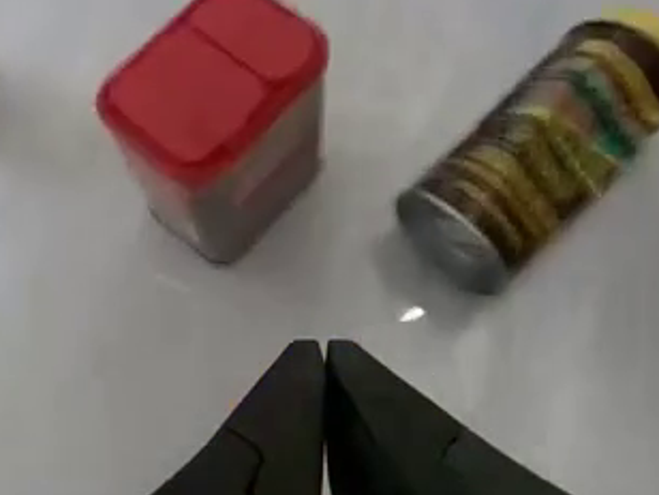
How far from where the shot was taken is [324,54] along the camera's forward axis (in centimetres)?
21.3

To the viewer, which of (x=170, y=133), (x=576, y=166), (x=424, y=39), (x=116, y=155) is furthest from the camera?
(x=424, y=39)

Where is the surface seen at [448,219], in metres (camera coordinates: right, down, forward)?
(0.038, -0.009, 0.228)

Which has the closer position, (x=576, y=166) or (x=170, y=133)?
(x=170, y=133)

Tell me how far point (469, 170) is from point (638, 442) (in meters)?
0.12

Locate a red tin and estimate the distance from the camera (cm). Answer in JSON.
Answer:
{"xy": [212, 108], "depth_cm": 20.1}

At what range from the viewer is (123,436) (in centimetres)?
24.7

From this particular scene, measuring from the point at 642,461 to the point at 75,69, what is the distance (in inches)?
10.75

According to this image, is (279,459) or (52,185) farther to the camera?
(52,185)

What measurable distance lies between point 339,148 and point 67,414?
14.9 cm

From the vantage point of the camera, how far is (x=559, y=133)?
229 millimetres

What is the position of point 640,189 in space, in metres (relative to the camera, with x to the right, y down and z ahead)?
(0.122, -0.023, 0.284)

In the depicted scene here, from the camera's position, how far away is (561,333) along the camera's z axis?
0.27 metres

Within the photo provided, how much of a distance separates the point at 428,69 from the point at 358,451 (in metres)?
0.25

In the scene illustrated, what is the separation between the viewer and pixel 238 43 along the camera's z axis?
20.8cm

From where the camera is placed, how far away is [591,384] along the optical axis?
0.848 feet

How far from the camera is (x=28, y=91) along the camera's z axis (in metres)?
0.29

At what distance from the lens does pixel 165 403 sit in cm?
25.1
